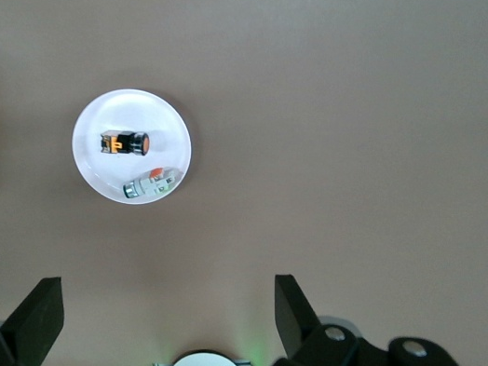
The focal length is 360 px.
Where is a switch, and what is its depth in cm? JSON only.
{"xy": [123, 142], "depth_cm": 53.4}
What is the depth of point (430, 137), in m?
0.546
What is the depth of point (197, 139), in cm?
56.6
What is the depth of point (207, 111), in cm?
55.3
